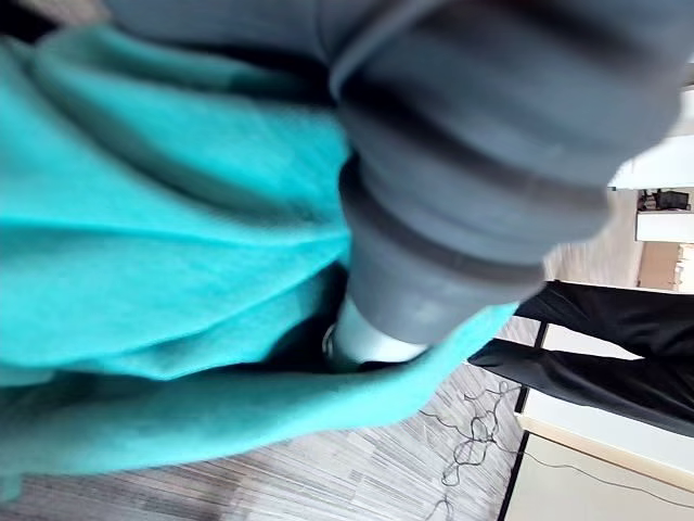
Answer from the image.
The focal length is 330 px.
Q1. depth from camera for pixel x=357, y=177
Roughly is fine.
A1. 0.06 m

Q2. how far away is pixel x=99, y=92 from pixel x=357, y=177
Roughly is fine.
A2. 0.06 m

Q3. depth from camera for pixel x=99, y=92
Roughly is fine.
A3. 0.07 m

Q4. Find the distance between pixel x=153, y=304 and the camera. Roughly is fine.
A4. 0.07 m

Q5. How much distance separates the camera from pixel x=393, y=225? Roughly is fine.
A5. 0.06 m

